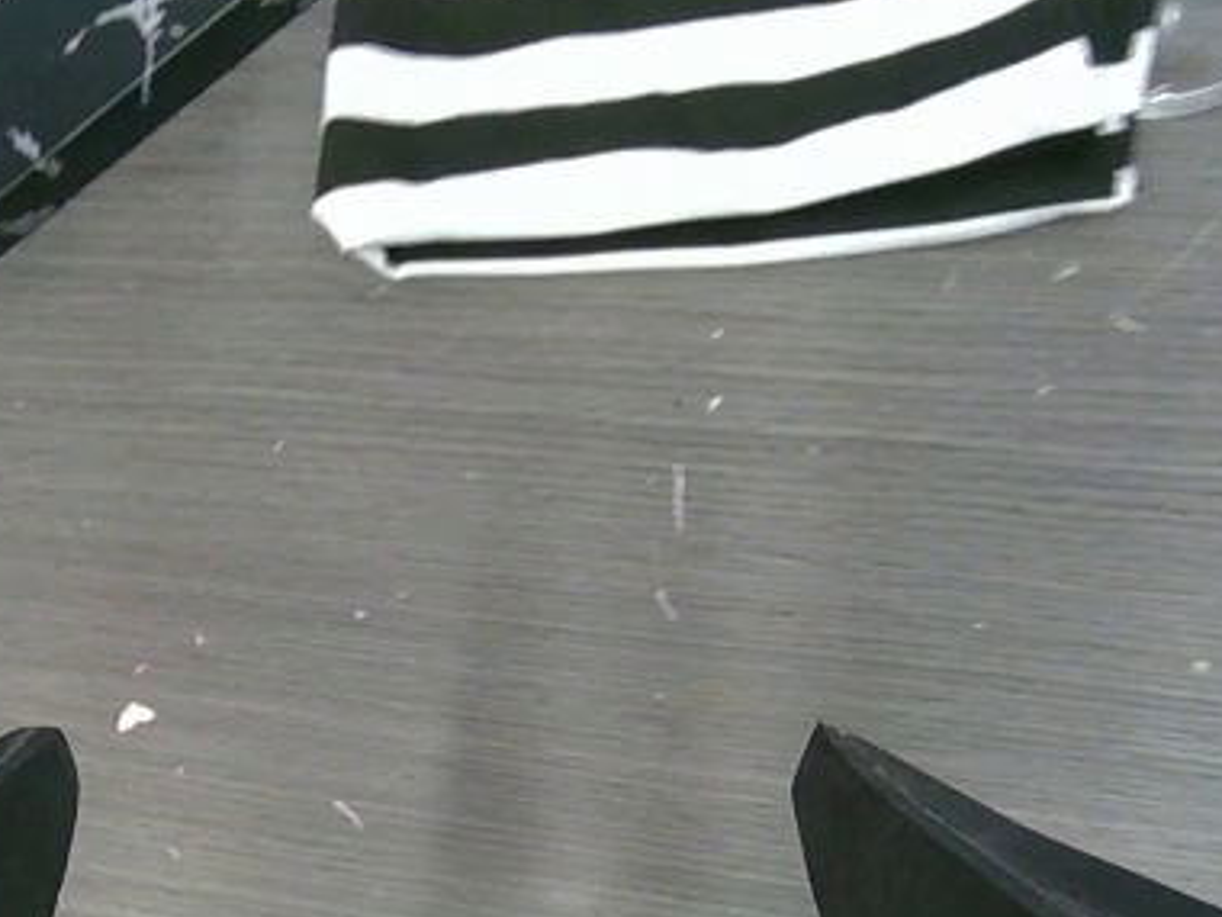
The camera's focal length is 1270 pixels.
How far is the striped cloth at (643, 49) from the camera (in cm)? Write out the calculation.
Actual size ≈ 19.3 cm
Opposite edges: (332, 49), (1149, 49)
Apparent size = 1149 - 332 = 817 px
Distance = focal length × actual size / apparent size = 1270 × 19.3 / 817 = 30.0 cm
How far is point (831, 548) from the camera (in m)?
0.300
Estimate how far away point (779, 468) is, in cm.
30.4
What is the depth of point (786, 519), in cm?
30.3
